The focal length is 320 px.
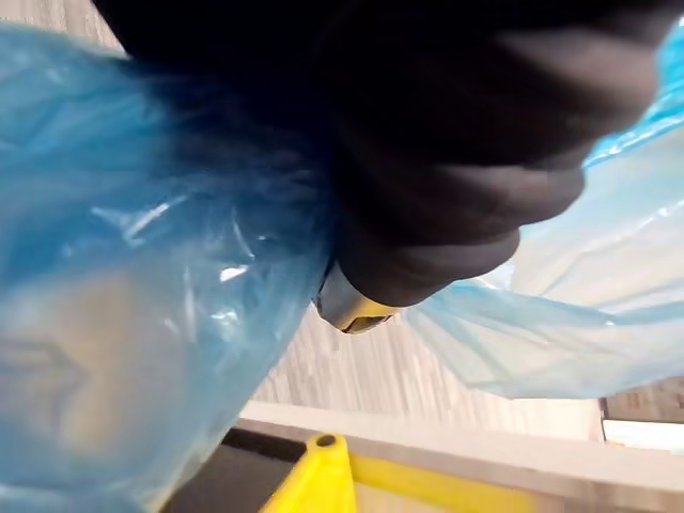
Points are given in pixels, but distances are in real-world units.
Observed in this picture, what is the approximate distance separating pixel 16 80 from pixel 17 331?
0.233 feet

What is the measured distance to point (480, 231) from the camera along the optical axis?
0.243ft

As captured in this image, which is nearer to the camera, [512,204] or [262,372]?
[512,204]

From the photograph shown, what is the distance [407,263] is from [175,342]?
0.073 m

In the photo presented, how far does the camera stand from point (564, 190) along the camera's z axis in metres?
0.068

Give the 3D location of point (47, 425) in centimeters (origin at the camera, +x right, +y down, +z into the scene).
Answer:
(-8.3, 4.3, 8.8)

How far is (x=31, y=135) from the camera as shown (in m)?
0.091

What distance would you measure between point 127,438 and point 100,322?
0.036 metres

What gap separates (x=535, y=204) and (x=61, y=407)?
13.2 centimetres

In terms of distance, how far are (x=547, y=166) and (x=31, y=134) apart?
0.438 ft

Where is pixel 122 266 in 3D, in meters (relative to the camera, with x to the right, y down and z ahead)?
(-0.067, 0.000, 0.096)

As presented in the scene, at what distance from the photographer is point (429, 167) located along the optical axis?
6.4cm

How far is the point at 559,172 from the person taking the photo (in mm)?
65

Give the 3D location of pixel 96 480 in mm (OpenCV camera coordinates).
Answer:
(-75, 63, 95)

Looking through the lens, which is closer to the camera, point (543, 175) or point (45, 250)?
point (543, 175)

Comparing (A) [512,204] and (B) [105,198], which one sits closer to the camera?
(A) [512,204]

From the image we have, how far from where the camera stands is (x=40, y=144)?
91 millimetres

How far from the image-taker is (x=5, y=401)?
0.084 metres

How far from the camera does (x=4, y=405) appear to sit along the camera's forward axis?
0.275ft

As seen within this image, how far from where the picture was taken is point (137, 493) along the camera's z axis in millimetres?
103

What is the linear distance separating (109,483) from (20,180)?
0.302 ft
